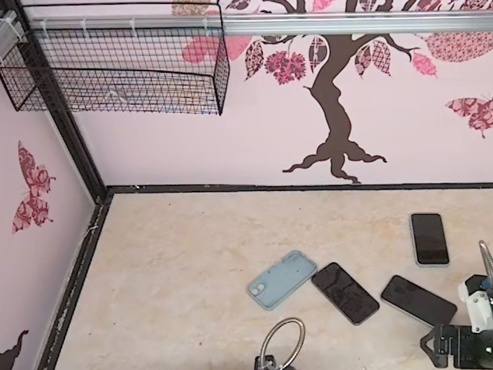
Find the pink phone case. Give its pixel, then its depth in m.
(429, 245), 1.140 m
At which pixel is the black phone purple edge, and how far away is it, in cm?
(355, 309), 100.1 cm
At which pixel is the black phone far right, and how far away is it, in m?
(423, 304), 1.036 m
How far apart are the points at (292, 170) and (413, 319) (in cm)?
47.7
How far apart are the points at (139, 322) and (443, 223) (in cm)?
68.9
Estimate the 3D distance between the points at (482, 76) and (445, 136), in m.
0.158
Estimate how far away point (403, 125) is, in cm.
117.6
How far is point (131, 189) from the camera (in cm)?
126.1
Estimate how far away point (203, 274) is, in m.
1.078
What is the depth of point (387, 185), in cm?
127.5
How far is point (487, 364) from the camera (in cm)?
75.8
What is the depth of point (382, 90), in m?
1.097
